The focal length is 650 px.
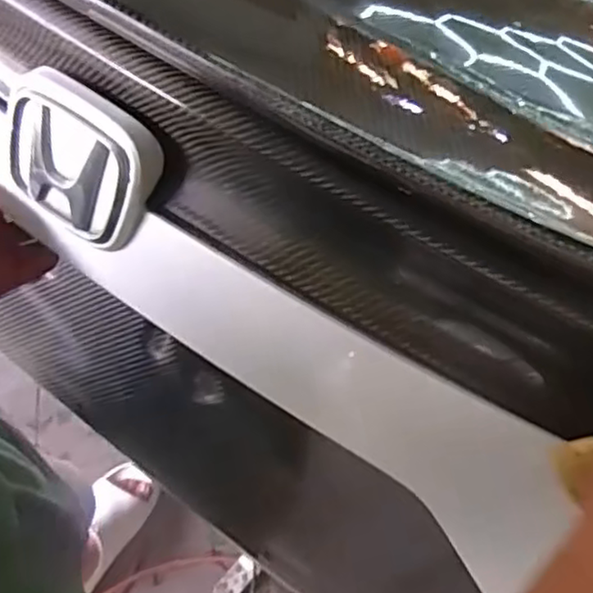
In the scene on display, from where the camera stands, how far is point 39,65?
0.45m

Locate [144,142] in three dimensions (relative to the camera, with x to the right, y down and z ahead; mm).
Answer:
(-99, -106, 434)

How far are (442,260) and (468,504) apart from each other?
169mm

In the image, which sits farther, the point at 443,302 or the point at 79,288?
the point at 79,288

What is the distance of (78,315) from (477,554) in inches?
15.62

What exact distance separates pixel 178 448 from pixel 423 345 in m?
0.29

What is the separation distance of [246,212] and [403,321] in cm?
12.2

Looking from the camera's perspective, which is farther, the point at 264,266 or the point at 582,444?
the point at 264,266

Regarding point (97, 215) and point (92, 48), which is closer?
point (92, 48)

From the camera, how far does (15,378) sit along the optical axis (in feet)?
4.99

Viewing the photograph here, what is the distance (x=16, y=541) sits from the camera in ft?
1.71

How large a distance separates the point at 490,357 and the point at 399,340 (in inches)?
2.22

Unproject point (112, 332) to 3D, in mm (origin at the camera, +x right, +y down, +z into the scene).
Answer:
(-160, 22, 626)

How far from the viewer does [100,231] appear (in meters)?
0.47

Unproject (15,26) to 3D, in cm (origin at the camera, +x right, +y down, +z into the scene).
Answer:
(-18.9, -18.5, 43.5)

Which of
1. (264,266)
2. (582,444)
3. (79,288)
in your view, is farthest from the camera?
(79,288)

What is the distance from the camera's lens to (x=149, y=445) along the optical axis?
621 millimetres

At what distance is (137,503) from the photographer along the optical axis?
1324mm

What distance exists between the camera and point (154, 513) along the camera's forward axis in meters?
1.37

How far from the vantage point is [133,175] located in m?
0.43

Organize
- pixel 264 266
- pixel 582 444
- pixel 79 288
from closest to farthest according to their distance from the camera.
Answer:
1. pixel 582 444
2. pixel 264 266
3. pixel 79 288

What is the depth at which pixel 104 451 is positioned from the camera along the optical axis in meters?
1.51

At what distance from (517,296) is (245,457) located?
1.064ft
